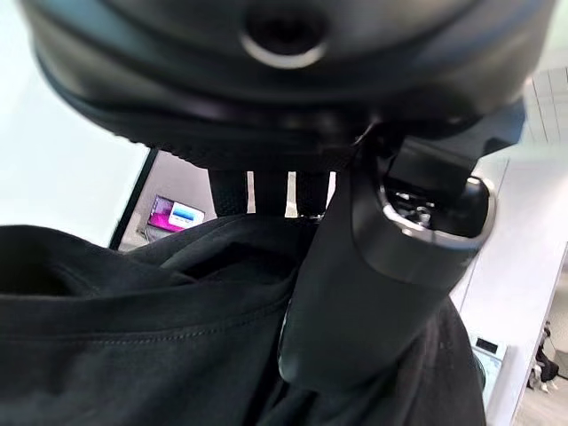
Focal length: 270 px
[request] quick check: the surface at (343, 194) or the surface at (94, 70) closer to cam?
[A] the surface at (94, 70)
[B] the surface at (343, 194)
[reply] [A]
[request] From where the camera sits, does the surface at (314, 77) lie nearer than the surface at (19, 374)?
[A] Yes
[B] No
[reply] [A]
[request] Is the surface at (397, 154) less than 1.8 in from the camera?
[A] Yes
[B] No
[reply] [B]
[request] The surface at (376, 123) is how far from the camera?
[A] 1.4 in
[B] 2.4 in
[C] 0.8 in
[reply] [B]
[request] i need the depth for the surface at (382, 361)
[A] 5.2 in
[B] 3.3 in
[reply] [B]
